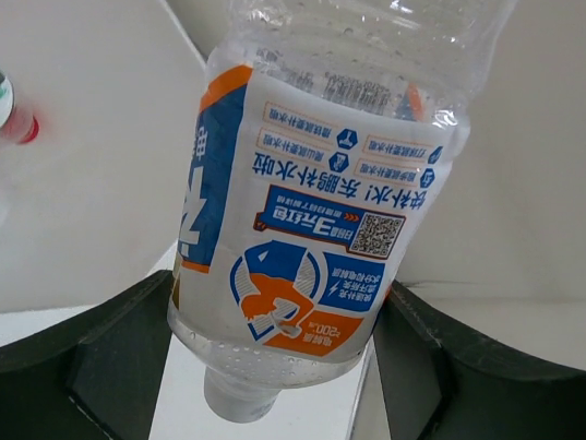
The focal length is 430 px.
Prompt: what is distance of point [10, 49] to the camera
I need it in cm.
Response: 28

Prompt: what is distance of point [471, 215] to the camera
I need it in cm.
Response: 78

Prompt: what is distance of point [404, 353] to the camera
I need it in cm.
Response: 10

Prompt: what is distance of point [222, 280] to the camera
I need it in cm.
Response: 11

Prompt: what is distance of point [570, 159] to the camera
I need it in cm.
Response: 61

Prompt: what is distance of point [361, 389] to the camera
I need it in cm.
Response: 98

